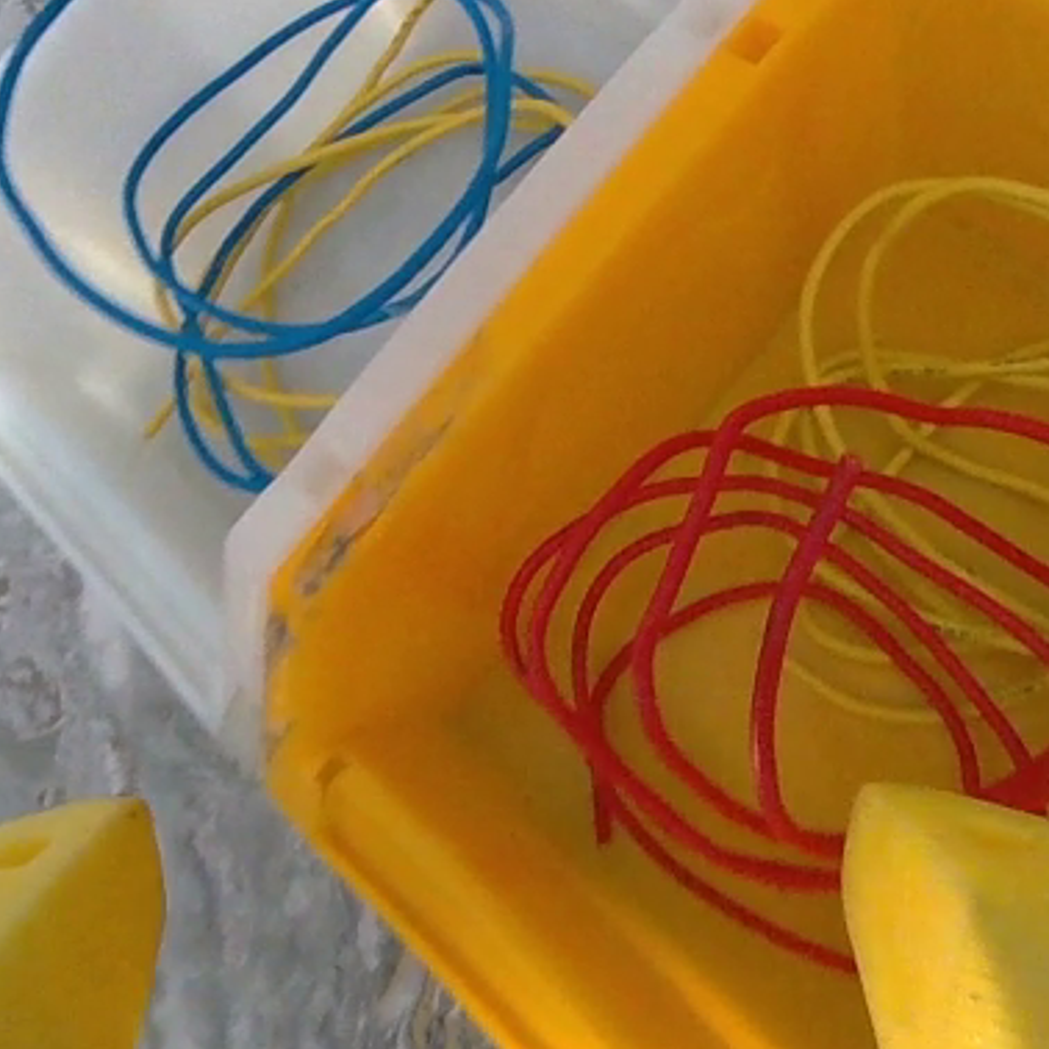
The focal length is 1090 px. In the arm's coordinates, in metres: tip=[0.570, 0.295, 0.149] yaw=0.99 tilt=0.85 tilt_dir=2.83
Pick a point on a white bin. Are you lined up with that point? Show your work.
White bin: pixel (73, 462)
Going straight down, the gripper lands at: (673, 846)
Offset right in the image: about -0.114 m
Offset up in the image: about 0.075 m
Image right, in the arm's axes = (cos(yaw), sin(yaw)) = (cos(0.99), sin(0.99)) = (0.549, 0.836)
Image up, in the arm's axes = (-sin(yaw), cos(yaw)) = (-0.836, 0.549)
Move = offset right * image right + offset up * image up = -0.114 * (0.549, 0.836) + 0.075 * (-0.836, 0.549) = (-0.125, -0.054) m
New position = tip + move = (0.570, 0.295) + (-0.125, -0.054) = (0.445, 0.241) m
Distance to move = sqrt((-0.125)^2 + (-0.054)^2) = 0.136 m
Lined up (within 0.02 m)? 0.136 >= 0.02, so no
